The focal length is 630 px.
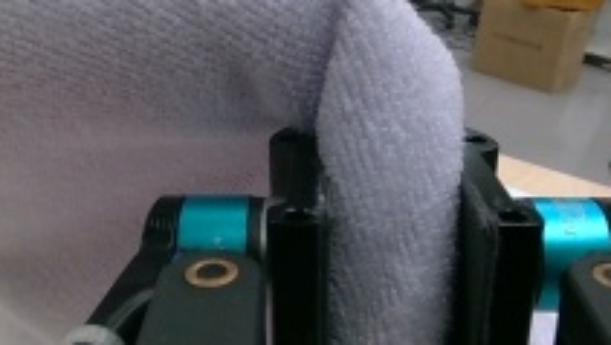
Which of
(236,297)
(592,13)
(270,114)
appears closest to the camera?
(236,297)

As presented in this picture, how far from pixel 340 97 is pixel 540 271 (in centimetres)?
3.4

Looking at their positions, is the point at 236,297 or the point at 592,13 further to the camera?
the point at 592,13

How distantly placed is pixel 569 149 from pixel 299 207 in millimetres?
2294

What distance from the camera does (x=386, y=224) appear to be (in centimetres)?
8.3

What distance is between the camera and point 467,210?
85 millimetres

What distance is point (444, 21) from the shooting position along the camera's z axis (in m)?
3.716

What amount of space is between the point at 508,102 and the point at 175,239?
263.2cm

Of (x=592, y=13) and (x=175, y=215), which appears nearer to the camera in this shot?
(x=175, y=215)

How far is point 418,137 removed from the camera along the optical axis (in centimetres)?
8.5

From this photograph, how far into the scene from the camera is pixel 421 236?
8.4cm

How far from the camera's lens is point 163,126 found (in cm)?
9.6

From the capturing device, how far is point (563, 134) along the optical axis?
230.5 cm

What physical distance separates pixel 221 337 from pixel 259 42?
0.141 feet

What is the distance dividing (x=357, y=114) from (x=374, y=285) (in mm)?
23

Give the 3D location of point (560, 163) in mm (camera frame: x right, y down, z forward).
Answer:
(846, -30, 2071)

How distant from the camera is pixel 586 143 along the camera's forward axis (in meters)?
2.247

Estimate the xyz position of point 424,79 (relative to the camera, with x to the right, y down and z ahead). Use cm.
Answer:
(1.6, -1.3, 8.6)

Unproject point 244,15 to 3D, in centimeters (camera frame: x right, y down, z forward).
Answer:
(-0.8, -2.2, 8.6)

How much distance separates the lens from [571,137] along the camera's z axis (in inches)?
90.28

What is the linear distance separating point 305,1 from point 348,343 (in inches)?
1.83

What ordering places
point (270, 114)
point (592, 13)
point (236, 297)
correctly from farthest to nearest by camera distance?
point (592, 13)
point (270, 114)
point (236, 297)
